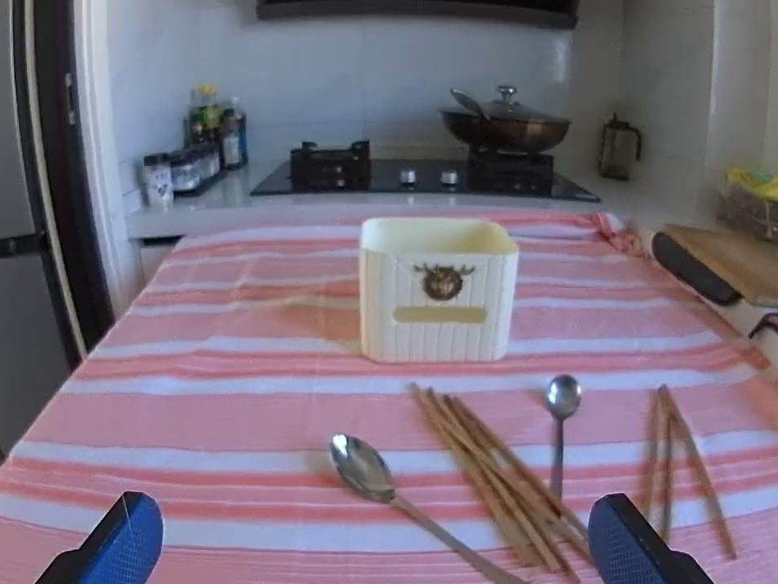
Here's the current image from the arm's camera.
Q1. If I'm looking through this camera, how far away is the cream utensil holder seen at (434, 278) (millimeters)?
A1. 484mm

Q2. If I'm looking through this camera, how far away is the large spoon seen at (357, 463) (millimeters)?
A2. 377mm

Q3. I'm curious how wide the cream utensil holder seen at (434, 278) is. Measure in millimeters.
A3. 155mm

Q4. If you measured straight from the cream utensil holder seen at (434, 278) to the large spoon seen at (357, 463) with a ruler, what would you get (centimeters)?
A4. 20.1cm

